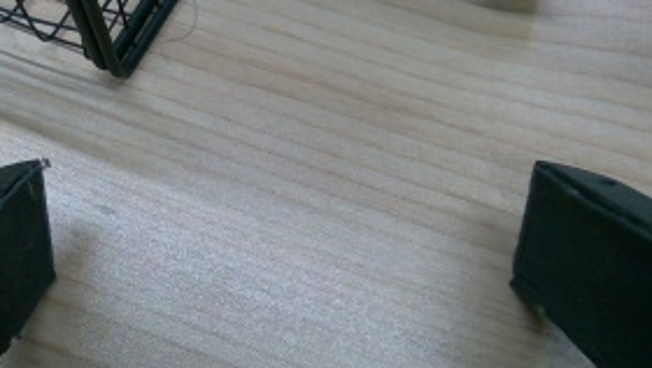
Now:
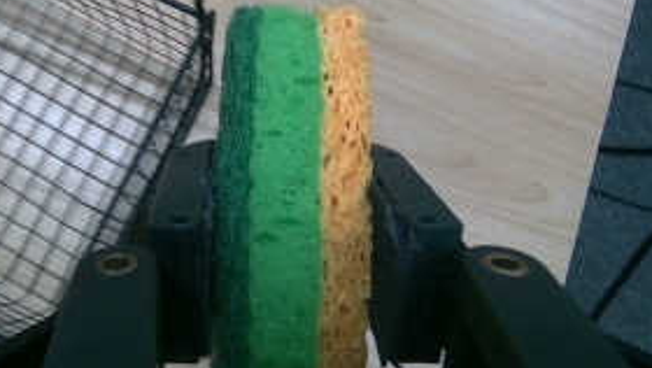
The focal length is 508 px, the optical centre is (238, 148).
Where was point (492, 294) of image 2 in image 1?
on the gripper
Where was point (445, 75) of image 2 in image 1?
out of view
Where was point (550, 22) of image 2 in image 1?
out of view
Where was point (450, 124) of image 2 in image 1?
out of view
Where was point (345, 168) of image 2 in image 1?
moved
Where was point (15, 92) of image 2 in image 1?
out of view
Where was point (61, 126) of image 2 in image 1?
out of view
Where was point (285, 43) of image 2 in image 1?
out of view
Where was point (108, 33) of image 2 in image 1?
out of view
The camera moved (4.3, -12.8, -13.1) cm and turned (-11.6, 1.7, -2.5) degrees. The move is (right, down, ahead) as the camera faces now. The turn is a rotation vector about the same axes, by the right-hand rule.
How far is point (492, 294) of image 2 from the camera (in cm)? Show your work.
Match in image 1: it moves with the camera, so can't triangulate
Depth by eye ≈ 6.4 cm
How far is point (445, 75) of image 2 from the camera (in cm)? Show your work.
Match in image 1: out of view, so can't triangulate
Depth by eye ≈ 28.7 cm
